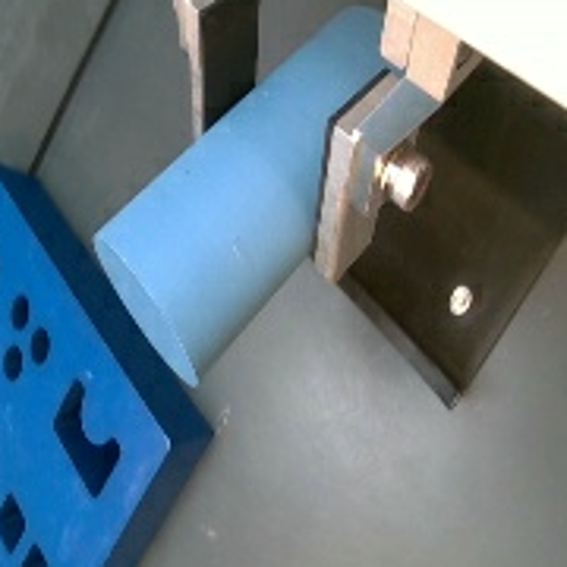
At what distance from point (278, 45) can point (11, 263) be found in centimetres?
21.5

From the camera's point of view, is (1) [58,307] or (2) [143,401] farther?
(1) [58,307]

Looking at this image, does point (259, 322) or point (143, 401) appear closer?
point (143, 401)

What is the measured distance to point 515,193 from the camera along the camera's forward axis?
10.10 inches

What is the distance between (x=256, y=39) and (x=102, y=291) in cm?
23.2

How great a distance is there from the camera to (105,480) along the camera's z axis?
0.31m

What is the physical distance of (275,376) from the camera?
305 mm

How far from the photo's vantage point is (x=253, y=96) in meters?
0.15

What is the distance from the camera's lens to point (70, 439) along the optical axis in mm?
307

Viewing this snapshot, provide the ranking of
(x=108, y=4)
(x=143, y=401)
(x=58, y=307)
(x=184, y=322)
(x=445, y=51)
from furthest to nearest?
(x=108, y=4)
(x=58, y=307)
(x=143, y=401)
(x=184, y=322)
(x=445, y=51)

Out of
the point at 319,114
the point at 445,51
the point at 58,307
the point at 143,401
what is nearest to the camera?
the point at 445,51

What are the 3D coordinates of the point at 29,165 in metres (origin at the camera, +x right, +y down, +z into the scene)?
(-0.208, -0.073, 0.390)

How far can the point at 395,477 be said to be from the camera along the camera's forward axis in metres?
0.28

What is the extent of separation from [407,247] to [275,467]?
0.12m

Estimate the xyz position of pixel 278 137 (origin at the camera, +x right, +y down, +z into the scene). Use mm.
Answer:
(-1, -31, 141)

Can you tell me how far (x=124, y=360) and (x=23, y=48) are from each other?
209 millimetres

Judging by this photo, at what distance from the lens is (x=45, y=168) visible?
0.39 meters

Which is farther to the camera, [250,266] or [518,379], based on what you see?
[518,379]

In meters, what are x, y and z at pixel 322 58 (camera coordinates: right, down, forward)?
(0.012, -0.053, 0.157)

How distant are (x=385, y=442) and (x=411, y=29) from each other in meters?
0.21

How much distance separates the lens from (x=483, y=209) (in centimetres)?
26.4

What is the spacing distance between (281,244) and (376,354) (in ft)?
0.53

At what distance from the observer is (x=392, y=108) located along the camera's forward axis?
118 millimetres
